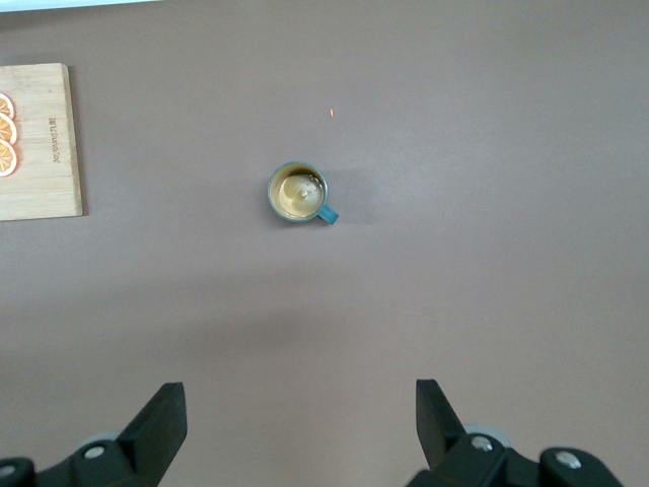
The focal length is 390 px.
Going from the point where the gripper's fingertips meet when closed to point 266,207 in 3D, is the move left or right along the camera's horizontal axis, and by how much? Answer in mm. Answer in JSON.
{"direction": "left", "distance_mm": 87}

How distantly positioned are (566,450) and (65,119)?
74.1cm

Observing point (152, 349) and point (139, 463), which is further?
point (152, 349)

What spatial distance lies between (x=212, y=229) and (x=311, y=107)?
0.253 metres

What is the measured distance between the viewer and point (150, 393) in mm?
660

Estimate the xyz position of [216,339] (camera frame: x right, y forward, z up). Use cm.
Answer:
(-18.4, 65.1, -15.7)

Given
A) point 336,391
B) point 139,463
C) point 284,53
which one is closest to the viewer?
point 139,463

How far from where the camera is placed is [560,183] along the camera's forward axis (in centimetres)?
62.1

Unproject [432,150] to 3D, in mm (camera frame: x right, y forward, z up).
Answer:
(167, 620, 150)

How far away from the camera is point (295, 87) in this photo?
617 millimetres

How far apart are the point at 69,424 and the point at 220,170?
508 mm

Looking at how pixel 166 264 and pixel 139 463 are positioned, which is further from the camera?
pixel 166 264

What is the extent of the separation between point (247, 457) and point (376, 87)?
2.126 feet

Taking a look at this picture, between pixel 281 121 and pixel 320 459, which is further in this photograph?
pixel 320 459

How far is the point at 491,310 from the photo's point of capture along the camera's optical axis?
0.639 metres

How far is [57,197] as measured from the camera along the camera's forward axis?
61.7 centimetres

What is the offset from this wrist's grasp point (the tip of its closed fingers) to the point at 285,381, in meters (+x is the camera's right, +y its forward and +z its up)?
(-0.059, 0.491, -0.169)

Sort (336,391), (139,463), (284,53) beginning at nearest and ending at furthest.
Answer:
(139,463) → (284,53) → (336,391)

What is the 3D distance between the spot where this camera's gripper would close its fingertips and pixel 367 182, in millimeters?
495

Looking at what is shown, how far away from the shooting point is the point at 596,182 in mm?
619

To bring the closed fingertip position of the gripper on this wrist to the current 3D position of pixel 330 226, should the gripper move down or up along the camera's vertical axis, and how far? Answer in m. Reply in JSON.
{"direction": "up", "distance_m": 0.089}

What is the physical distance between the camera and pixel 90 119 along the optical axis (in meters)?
0.626

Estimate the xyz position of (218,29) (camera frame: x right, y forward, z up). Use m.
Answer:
(-0.171, 0.612, 0.338)

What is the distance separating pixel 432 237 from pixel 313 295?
213mm

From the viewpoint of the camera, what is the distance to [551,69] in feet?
1.992

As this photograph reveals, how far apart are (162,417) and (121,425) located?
662 millimetres

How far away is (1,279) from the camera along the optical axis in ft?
2.128
